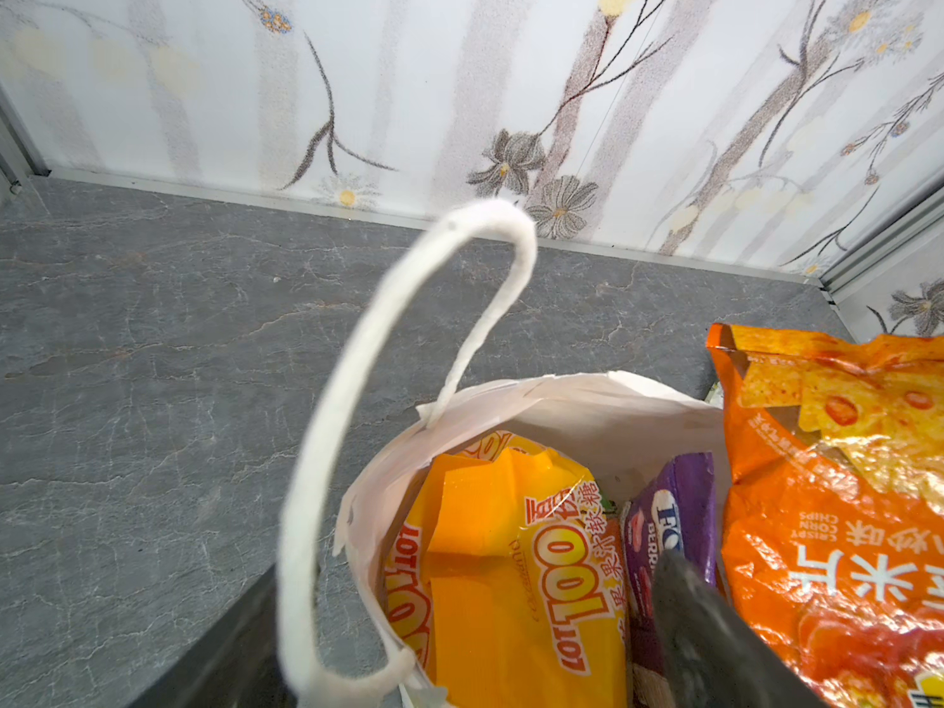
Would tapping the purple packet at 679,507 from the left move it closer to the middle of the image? no
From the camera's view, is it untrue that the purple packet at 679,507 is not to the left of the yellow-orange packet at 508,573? no
